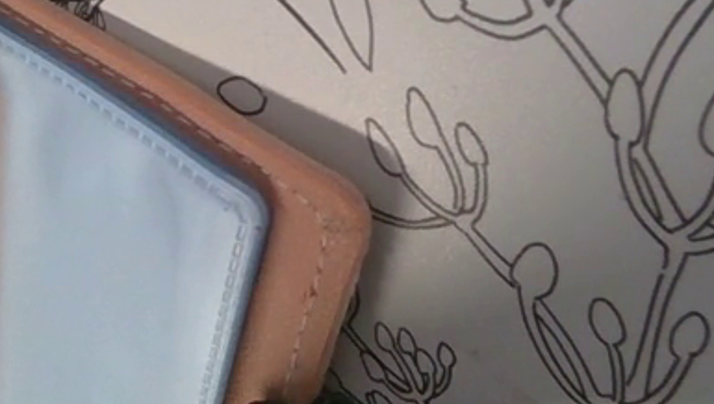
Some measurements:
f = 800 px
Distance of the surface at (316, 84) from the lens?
Maybe 78 millimetres.
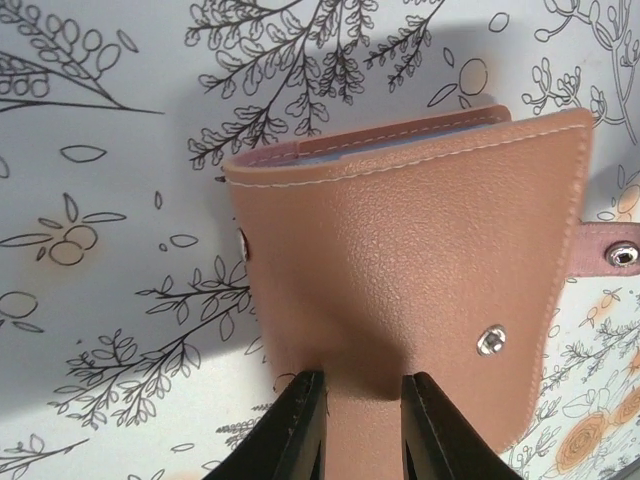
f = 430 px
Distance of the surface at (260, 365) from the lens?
Maybe 111 millimetres.
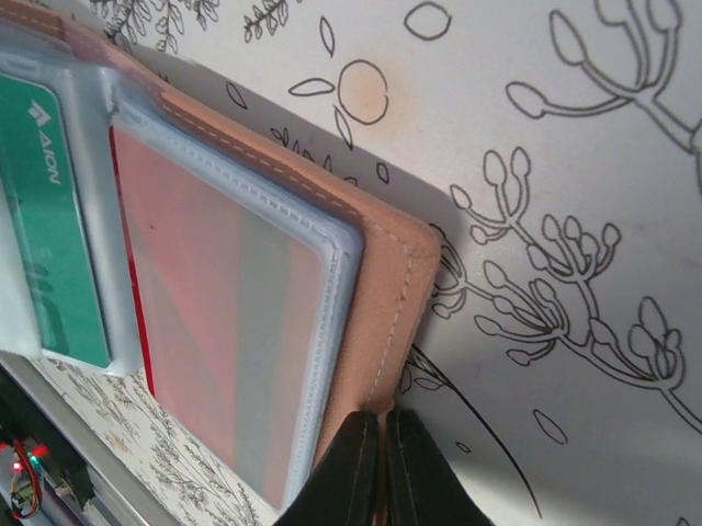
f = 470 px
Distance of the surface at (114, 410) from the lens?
Maybe 223 millimetres.
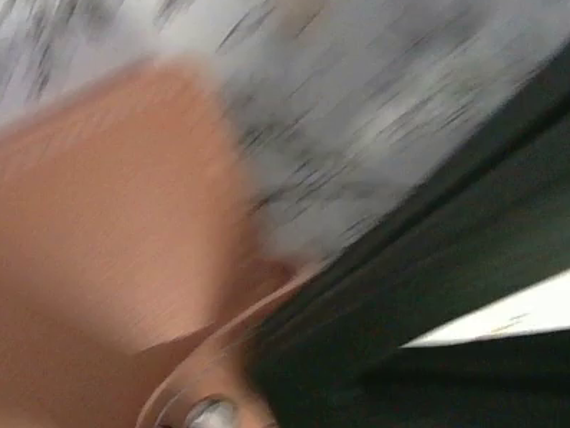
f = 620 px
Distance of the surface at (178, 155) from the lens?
Maybe 97 millimetres.
